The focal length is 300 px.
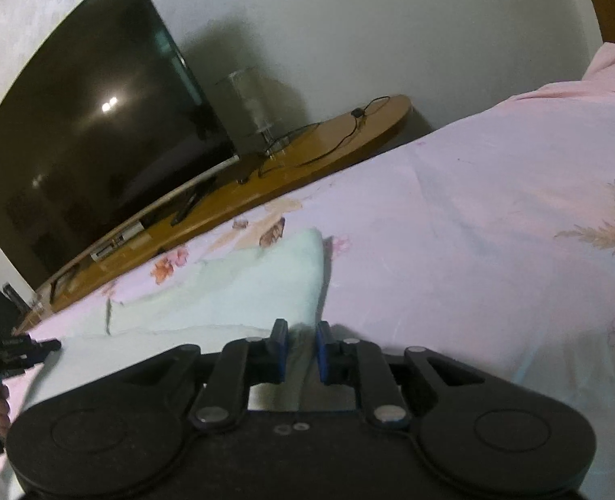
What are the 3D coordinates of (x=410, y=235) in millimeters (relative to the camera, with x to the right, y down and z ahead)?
(63, -9, 175)

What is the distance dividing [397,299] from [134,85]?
80.4cm

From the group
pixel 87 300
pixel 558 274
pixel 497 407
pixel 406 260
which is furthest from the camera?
pixel 87 300

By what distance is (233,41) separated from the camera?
76.2 cm

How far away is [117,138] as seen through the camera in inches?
26.02

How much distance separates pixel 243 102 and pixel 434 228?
30.73 inches

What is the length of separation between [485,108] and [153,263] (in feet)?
3.818

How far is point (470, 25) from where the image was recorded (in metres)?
0.720

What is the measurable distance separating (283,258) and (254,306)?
0.042 metres

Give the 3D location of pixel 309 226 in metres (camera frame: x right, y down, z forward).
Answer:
(0.001, -0.018, 0.233)

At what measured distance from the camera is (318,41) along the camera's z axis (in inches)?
30.72

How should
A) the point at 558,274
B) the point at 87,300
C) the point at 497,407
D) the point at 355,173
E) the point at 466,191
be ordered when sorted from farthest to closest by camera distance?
the point at 87,300 → the point at 355,173 → the point at 466,191 → the point at 558,274 → the point at 497,407

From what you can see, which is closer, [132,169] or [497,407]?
[497,407]

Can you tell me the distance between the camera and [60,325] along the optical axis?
34.2 centimetres

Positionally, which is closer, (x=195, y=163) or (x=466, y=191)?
(x=466, y=191)

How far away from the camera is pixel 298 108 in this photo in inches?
35.51

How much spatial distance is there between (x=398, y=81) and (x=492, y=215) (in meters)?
0.909

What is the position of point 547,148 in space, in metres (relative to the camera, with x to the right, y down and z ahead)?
(0.198, -0.085, 0.176)

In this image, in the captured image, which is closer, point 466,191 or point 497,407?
point 497,407

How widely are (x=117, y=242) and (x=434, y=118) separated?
1169 millimetres

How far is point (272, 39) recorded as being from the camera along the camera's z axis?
0.770m

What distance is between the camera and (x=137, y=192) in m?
0.757

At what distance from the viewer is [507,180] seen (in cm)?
17.2
